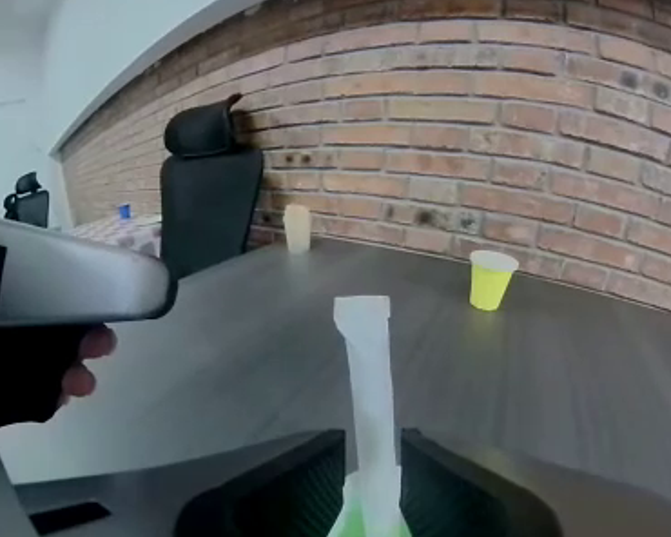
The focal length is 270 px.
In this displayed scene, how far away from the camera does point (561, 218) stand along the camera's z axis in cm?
42.6

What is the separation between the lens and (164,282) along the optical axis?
9.3 cm

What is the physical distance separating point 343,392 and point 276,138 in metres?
0.700

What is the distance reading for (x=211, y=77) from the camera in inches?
31.11

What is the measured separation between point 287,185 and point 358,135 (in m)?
0.251

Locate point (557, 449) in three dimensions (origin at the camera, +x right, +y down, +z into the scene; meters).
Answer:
(0.185, 0.150, 0.158)

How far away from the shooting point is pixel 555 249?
445 millimetres

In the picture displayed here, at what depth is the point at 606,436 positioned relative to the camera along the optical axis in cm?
15.3

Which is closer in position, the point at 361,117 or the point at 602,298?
the point at 602,298

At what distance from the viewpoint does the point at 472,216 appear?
523 mm

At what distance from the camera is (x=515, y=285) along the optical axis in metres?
0.445

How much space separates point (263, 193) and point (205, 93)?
428mm

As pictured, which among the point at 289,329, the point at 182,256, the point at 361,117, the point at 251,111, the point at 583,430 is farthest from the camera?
the point at 182,256

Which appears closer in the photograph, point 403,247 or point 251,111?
point 403,247

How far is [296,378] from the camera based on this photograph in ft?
0.875

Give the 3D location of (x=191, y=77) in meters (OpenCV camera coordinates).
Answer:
(-0.519, -0.680, 0.840)

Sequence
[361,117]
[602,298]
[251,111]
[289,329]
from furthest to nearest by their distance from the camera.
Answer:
[251,111], [361,117], [602,298], [289,329]

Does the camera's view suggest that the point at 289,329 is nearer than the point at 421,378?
No

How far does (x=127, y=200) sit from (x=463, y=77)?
1.720 m

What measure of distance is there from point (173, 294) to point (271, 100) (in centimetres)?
77.3

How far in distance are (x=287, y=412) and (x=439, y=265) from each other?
1.403 ft

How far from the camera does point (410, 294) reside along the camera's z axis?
0.428 m

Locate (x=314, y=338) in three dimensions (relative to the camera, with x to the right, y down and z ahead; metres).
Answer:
(-0.026, 0.085, 0.330)
